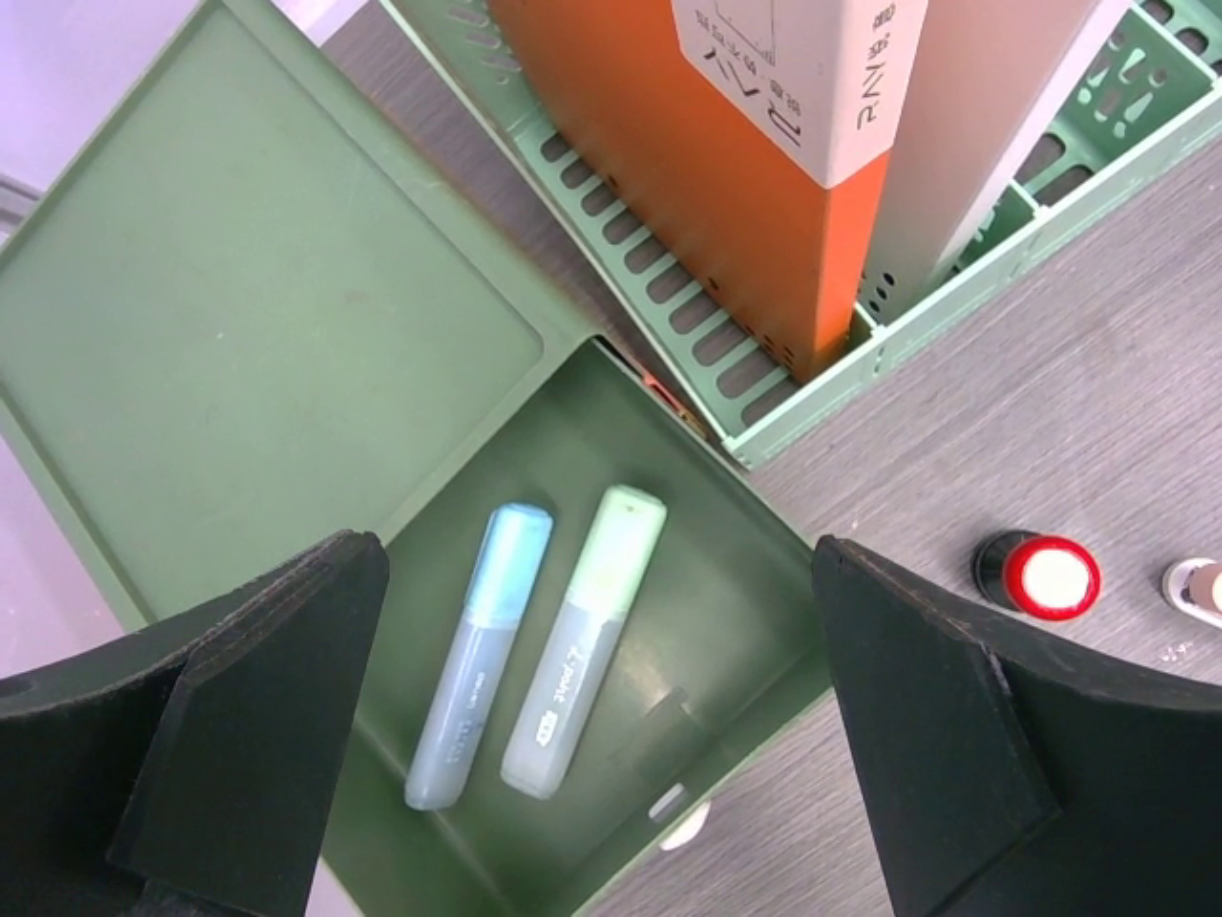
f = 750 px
What is the maximum extent of the blue highlighter?
Answer: Estimated 11.8 cm.
To grasp the blue highlighter, what opening width is needed?
Answer: Approximately 2.0 cm.
Who's farther from the camera here, the blue highlighter or the orange folder?
Answer: My answer is the blue highlighter.
